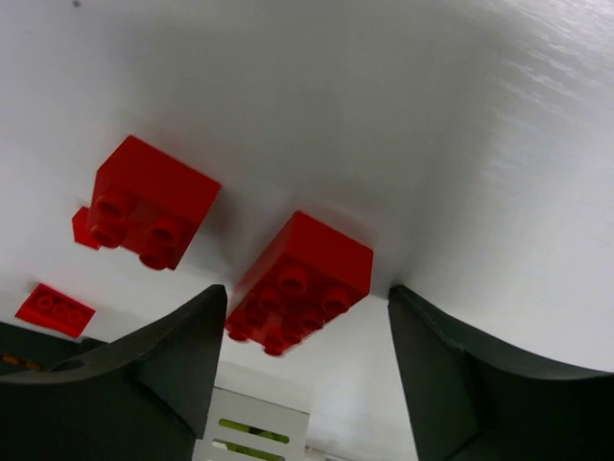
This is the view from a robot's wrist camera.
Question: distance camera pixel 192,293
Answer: The camera is 7.0 inches from pixel 192,293.

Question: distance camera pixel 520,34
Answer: The camera is 3.0 inches from pixel 520,34.

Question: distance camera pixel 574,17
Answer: The camera is 2.9 inches from pixel 574,17.

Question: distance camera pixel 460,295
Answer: The camera is 5.6 inches from pixel 460,295.

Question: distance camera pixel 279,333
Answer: The camera is 5.5 inches from pixel 279,333.

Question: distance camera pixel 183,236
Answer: The camera is 4.6 inches from pixel 183,236.

